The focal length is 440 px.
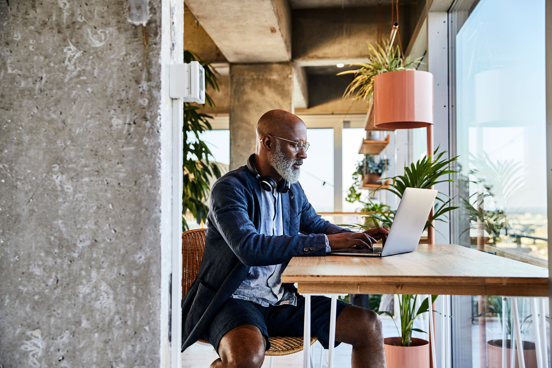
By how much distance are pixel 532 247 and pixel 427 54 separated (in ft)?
6.20

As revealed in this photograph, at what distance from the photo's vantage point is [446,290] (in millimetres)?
1113

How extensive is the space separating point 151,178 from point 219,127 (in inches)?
331

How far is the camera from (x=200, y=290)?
1.60 metres

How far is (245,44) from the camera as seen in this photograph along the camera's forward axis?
14.9 ft

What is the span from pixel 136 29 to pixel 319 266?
32.1 inches

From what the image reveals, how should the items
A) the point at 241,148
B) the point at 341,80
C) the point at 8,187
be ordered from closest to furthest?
the point at 8,187
the point at 241,148
the point at 341,80

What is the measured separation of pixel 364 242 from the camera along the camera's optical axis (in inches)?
56.9

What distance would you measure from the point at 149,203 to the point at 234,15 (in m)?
3.11

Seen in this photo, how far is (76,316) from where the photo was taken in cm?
112

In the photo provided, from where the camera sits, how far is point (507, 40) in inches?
79.7

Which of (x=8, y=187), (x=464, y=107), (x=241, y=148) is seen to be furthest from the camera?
(x=241, y=148)

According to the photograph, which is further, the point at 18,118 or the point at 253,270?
the point at 253,270

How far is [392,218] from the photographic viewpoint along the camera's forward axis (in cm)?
267

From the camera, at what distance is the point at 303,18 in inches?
202

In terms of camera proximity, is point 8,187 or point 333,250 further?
point 333,250

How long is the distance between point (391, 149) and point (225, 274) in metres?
5.07

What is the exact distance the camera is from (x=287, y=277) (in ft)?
3.64

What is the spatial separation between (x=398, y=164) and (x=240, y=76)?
2.18 metres

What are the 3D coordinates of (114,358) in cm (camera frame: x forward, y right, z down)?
(111, -41, 44)

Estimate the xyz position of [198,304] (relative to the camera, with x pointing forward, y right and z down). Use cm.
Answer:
(159, -28, 44)

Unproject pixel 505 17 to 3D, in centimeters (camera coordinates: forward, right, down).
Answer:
(206, 108, -78)

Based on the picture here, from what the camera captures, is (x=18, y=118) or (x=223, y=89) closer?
(x=18, y=118)
